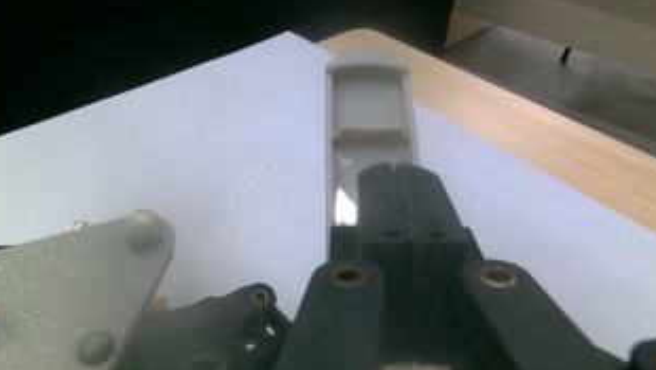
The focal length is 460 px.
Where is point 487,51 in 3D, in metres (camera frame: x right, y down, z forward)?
(0.668, -0.557, 1.871)

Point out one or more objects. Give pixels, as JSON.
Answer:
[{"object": "flat grey plastic strip", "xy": [371, 123]}]

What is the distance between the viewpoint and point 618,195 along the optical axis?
1.015 feet

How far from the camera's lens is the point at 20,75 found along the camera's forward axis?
665 millimetres

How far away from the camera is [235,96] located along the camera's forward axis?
39.8 centimetres

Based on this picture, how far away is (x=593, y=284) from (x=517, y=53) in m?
1.839

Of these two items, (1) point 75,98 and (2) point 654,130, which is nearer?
(1) point 75,98

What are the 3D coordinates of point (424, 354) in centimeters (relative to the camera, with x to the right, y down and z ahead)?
(1.8, 3.1, 8.4)

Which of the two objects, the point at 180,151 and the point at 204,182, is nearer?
the point at 204,182

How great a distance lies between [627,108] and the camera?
1.524m

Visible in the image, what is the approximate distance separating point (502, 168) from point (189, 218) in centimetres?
20.7

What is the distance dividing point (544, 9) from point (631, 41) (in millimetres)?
254

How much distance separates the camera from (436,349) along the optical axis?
0.084 meters

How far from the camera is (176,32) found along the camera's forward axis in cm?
79.7

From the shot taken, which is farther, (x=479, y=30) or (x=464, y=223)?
(x=479, y=30)

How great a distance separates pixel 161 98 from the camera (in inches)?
15.91

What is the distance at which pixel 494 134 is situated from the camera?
1.208ft

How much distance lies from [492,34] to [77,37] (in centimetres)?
175.4
